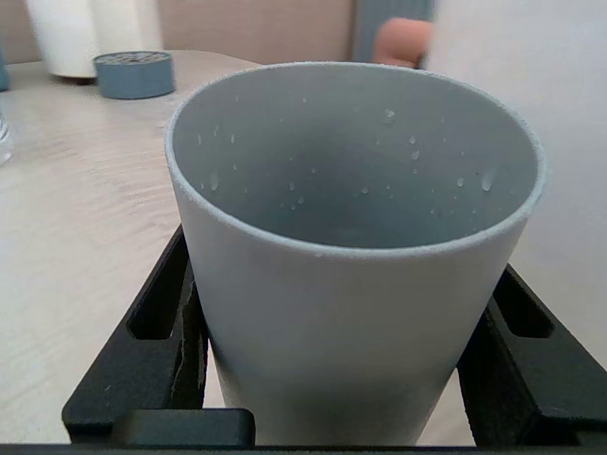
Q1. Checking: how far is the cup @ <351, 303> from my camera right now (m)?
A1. ~0.060 meters

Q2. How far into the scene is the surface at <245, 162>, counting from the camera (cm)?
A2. ~11.0 centimeters

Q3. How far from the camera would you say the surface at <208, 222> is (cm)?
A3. ~6.3 centimeters

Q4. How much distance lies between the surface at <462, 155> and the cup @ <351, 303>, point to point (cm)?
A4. ~5.8 centimeters

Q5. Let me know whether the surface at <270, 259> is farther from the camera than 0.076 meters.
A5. nope

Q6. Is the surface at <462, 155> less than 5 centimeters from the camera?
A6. nope

